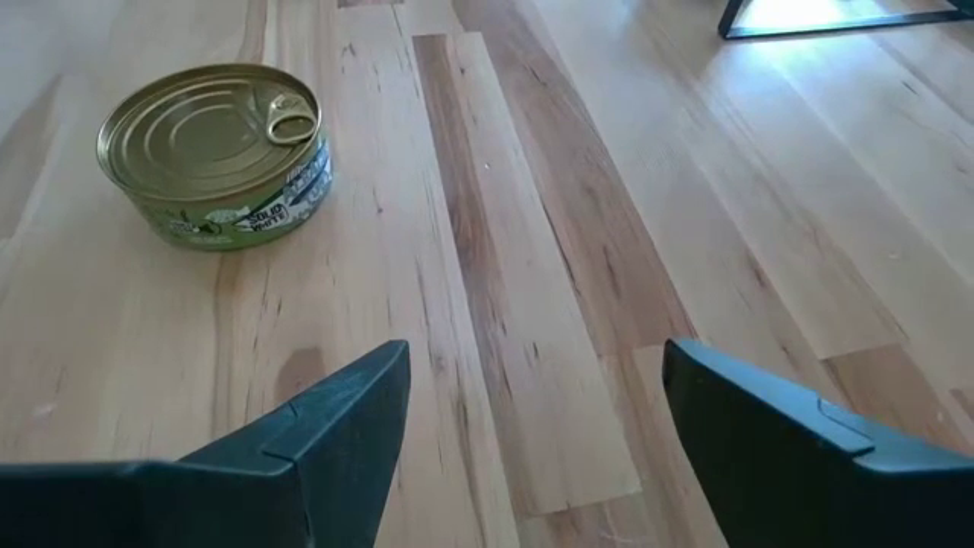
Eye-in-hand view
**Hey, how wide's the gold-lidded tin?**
I'd estimate 7.9 cm.

